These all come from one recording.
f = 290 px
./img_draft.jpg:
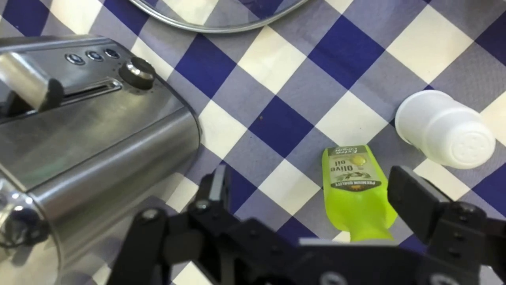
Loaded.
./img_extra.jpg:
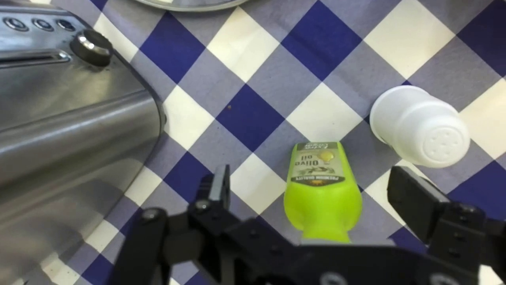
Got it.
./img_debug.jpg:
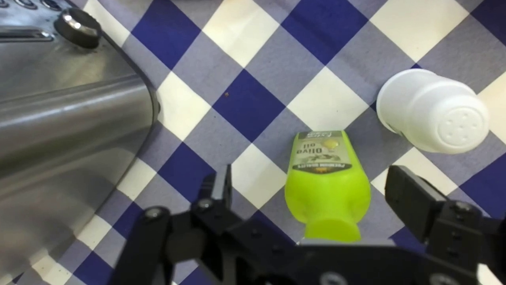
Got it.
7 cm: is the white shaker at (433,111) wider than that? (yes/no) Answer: No
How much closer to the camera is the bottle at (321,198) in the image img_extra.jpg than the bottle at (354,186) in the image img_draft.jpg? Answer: 3.1 cm
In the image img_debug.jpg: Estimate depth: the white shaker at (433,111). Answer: About 14.0 cm
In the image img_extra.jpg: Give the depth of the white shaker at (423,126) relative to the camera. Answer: About 15.3 cm
